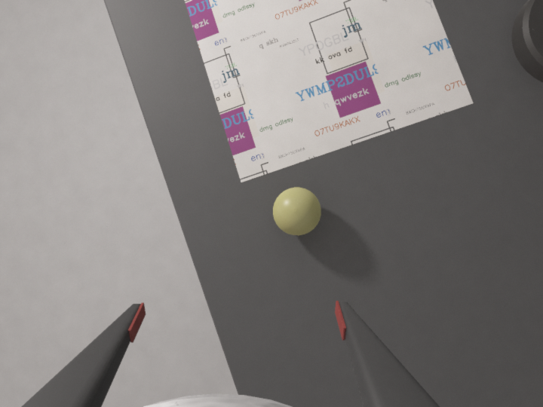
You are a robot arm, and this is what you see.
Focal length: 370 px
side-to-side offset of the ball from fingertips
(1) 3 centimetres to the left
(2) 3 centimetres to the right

2

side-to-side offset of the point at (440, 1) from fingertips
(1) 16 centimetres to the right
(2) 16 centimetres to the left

1

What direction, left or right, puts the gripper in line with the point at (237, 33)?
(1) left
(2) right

1

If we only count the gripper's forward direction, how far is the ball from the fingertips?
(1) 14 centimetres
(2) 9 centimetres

1

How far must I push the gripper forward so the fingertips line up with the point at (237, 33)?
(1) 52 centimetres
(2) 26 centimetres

2

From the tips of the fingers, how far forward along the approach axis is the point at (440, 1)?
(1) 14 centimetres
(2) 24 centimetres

2

